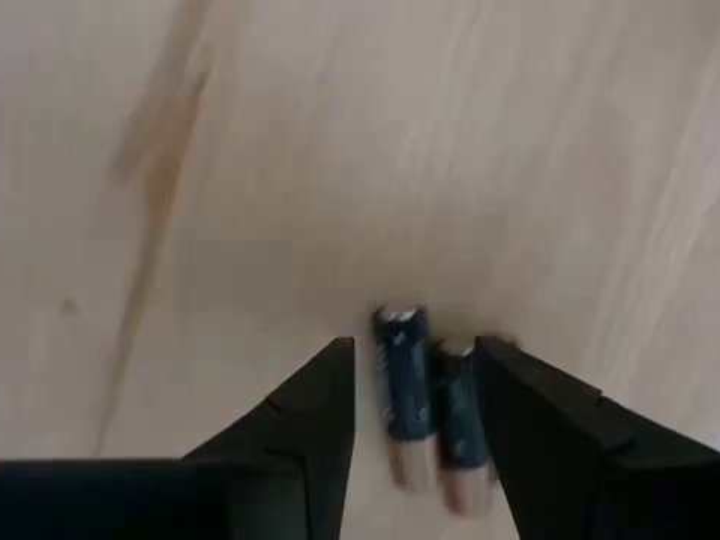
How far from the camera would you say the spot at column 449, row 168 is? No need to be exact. Estimated at 12 centimeters.
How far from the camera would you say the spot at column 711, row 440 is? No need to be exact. Estimated at 16 centimeters.
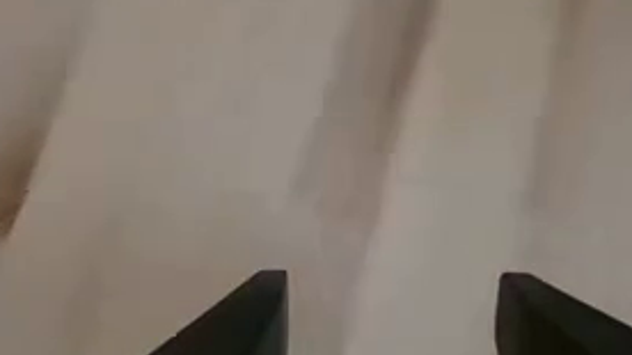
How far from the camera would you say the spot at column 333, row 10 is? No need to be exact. Estimated at 22 centimeters.
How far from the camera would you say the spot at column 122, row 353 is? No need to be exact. Estimated at 20 centimeters.
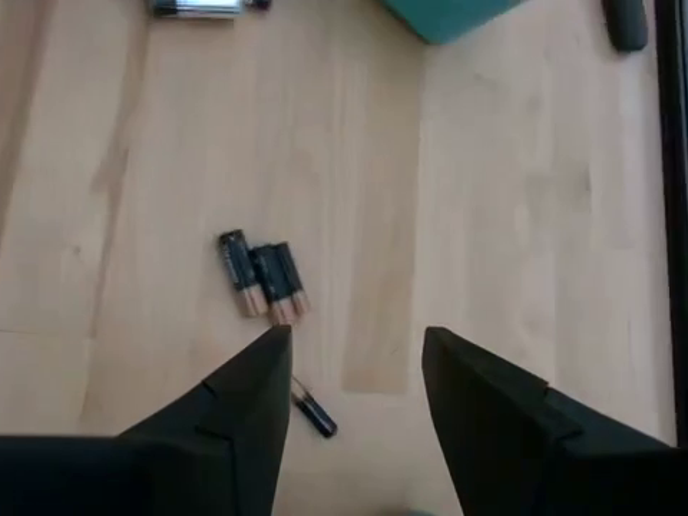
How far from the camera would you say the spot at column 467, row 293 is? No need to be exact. Estimated at 34 centimeters.
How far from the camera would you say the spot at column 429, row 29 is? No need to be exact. Estimated at 34 centimeters.
